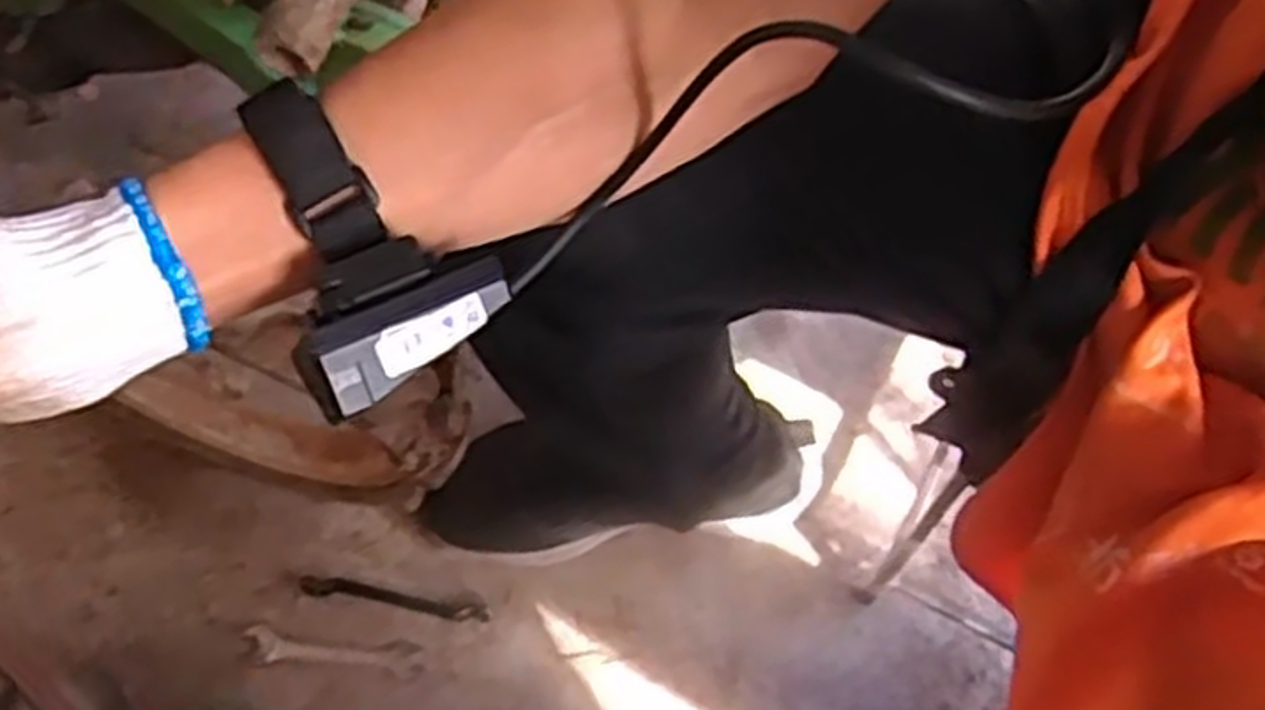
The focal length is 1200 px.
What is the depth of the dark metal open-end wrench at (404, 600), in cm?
86.3
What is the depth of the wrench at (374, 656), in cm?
84.4
